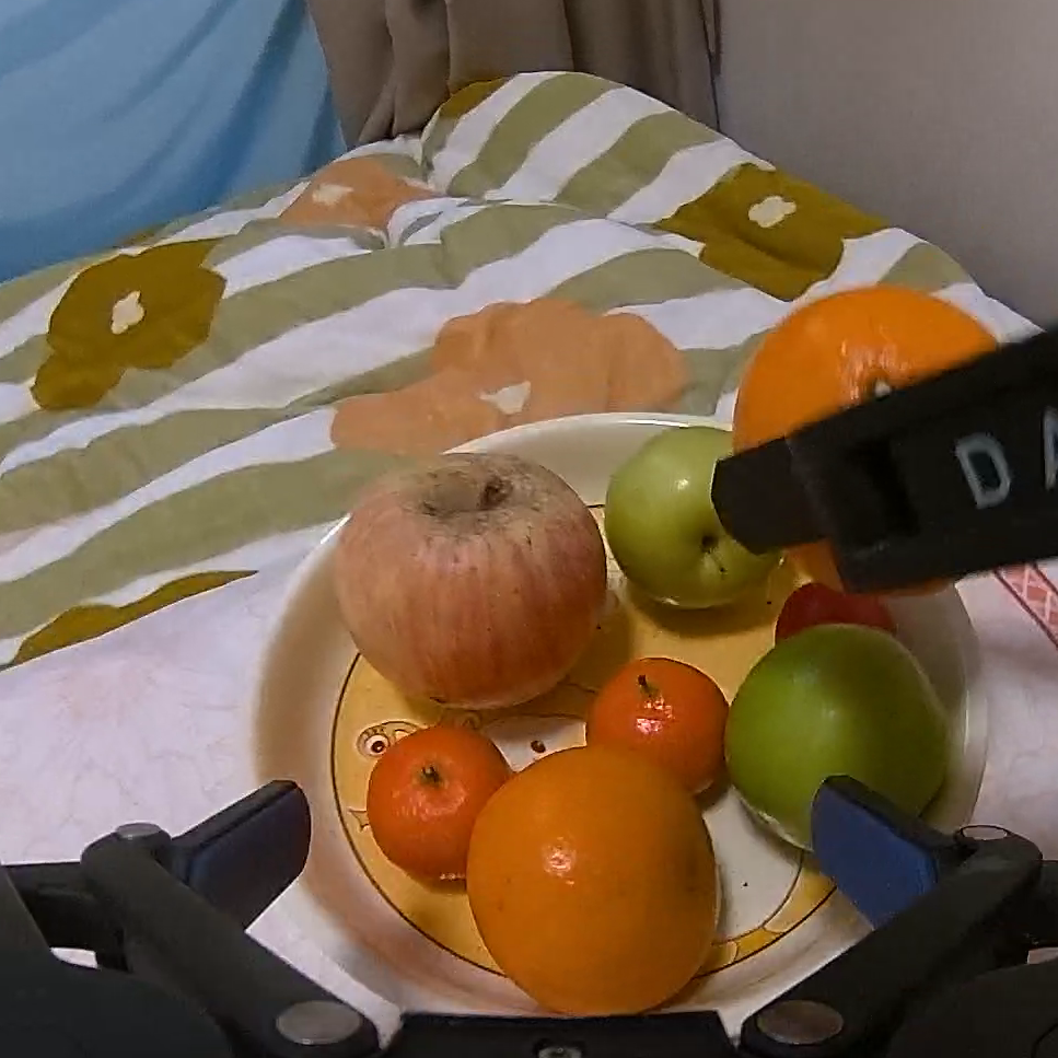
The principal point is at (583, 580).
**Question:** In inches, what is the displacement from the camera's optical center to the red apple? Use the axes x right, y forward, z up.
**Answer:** [-0.8, 7.4, 0.3]

